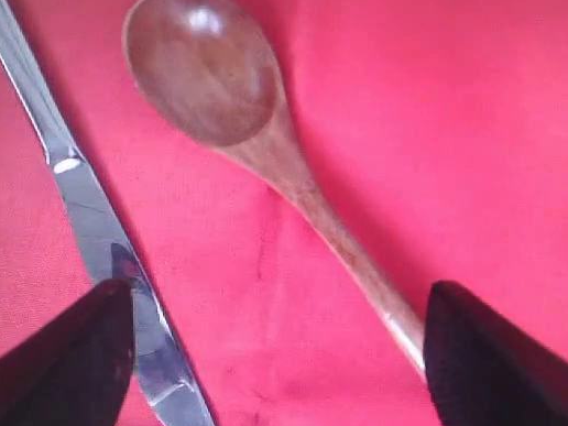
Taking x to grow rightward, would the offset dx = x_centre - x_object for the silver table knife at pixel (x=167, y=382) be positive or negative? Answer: positive
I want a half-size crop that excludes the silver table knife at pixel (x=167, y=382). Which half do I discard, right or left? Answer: left
